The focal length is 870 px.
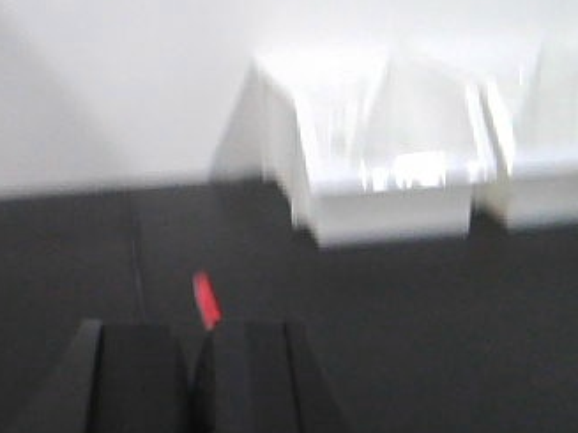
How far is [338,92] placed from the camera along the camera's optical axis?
0.890 meters

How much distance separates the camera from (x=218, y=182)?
882mm

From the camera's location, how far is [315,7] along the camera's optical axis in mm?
879

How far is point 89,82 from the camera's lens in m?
0.847

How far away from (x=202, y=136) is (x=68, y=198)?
153mm

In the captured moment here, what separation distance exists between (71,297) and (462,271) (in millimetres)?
291

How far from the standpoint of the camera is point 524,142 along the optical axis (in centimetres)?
91.8

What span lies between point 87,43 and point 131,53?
0.045m

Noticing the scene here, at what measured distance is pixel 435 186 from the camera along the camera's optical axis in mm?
720

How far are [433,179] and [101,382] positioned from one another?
62.6 cm

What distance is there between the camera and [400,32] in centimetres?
90.9

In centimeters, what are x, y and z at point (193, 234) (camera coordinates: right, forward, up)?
(-8.2, 75.0, -1.5)

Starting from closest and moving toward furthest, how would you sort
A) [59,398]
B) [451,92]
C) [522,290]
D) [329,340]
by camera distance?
[59,398], [329,340], [522,290], [451,92]

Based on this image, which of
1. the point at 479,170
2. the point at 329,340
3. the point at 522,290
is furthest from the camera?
the point at 479,170

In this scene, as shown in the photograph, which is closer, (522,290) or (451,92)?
(522,290)

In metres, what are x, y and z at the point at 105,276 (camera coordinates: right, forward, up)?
(-0.141, 0.666, -0.047)

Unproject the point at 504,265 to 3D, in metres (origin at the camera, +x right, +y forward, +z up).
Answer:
(0.161, 0.686, -0.036)

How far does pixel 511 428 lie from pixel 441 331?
10.8 centimetres

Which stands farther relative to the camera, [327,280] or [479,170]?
[479,170]

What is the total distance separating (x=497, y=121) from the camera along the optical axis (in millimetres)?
737

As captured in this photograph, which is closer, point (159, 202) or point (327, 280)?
point (327, 280)

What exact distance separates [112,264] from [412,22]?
0.421 meters

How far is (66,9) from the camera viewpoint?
0.819m
